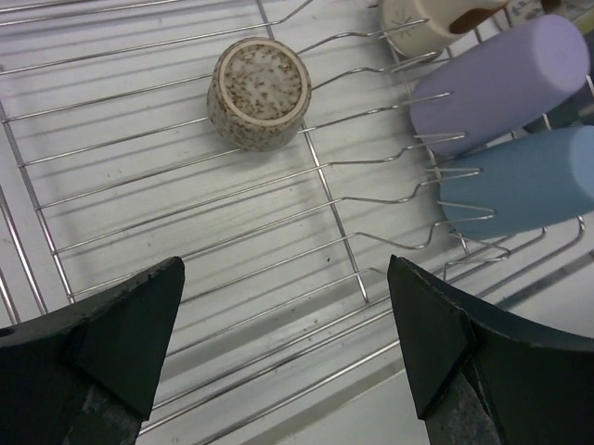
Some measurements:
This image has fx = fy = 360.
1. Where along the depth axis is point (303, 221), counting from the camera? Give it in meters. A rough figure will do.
Depth: 0.31 m.
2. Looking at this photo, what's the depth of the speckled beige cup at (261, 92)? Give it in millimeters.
Approximately 236 mm.
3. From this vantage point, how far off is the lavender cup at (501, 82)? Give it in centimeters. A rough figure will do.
About 24 cm.
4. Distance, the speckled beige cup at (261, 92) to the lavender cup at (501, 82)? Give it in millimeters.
Looks like 160 mm.
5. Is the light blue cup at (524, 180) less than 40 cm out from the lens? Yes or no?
Yes.
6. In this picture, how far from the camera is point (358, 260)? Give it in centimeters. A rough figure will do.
Roughly 32 cm.
